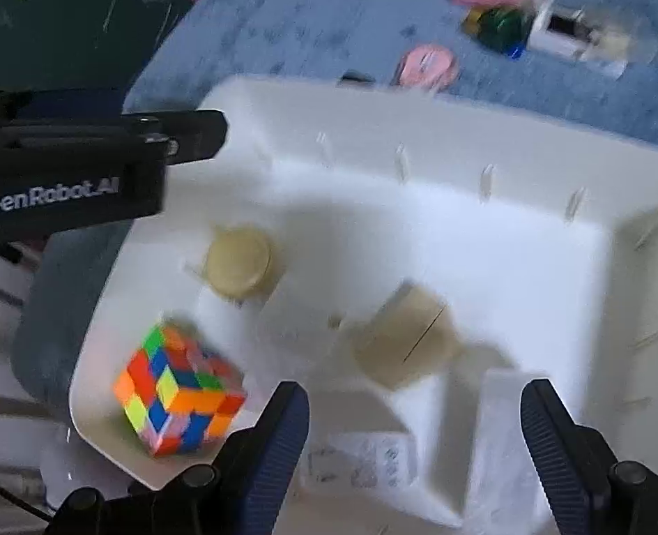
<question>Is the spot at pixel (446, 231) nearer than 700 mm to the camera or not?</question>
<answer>Yes</answer>
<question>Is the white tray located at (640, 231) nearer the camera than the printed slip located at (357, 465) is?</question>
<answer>No</answer>
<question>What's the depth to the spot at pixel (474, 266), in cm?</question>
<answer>25.8 cm</answer>
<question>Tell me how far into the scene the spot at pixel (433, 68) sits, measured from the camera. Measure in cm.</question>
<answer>31.1 cm</answer>
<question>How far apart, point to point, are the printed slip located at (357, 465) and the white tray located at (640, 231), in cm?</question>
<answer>21.8 cm</answer>
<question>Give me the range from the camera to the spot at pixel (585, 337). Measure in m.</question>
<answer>0.221 m</answer>
